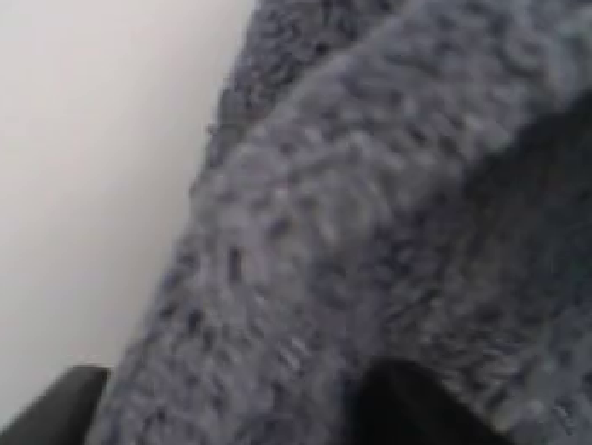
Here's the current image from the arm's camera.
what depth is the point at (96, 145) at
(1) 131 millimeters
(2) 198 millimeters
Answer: 2
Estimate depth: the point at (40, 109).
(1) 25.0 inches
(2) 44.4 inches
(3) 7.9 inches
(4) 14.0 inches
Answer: 3
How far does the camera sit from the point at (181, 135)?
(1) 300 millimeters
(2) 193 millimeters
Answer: 2
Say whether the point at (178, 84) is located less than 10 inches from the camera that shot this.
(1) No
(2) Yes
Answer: 2
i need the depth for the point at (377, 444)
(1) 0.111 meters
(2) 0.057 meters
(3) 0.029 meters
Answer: 1
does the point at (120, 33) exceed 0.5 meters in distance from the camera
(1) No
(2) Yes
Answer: 1
